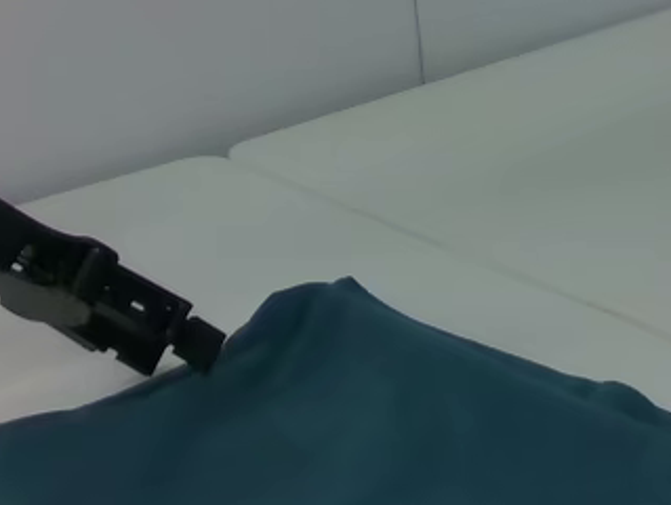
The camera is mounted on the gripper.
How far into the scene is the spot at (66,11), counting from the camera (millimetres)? 906 mm
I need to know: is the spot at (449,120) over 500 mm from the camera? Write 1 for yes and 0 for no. 1
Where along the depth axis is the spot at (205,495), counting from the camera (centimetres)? 52.5 cm
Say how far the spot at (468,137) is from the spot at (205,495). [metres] 0.468 m
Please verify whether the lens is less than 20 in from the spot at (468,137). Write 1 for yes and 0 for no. 0
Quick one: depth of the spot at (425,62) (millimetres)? 1090 mm
